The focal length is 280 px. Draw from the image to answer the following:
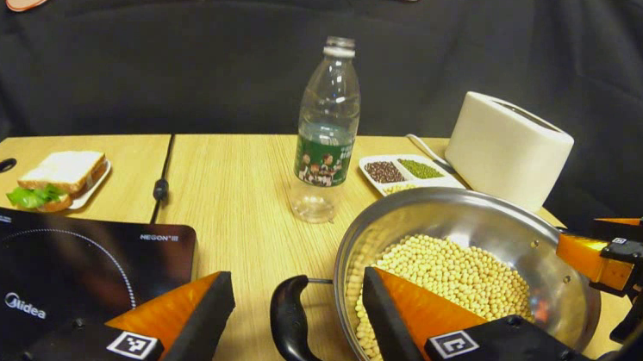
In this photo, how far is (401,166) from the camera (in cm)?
48.2

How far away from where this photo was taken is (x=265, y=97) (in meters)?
0.575

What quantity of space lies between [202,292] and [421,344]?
103mm

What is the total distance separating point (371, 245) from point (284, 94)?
45.8 cm

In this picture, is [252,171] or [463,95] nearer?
[252,171]

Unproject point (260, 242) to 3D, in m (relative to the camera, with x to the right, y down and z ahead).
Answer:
(-0.065, 0.079, 0.291)

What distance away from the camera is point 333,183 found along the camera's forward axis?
1.009ft

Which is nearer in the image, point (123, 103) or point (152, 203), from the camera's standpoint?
point (152, 203)

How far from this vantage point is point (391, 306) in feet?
0.367

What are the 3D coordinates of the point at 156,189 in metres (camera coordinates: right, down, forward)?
(-0.202, 0.016, 0.296)

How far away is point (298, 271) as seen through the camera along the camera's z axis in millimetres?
264

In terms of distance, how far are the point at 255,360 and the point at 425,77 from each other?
0.764 meters

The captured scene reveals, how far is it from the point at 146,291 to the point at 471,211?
1.082 feet

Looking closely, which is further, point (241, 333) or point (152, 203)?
point (152, 203)

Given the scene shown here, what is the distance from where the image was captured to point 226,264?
0.254 metres

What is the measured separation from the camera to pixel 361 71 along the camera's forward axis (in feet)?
1.976

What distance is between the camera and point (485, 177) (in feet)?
1.377

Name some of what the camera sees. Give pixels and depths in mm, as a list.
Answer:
- counter [231,188]: 369 mm
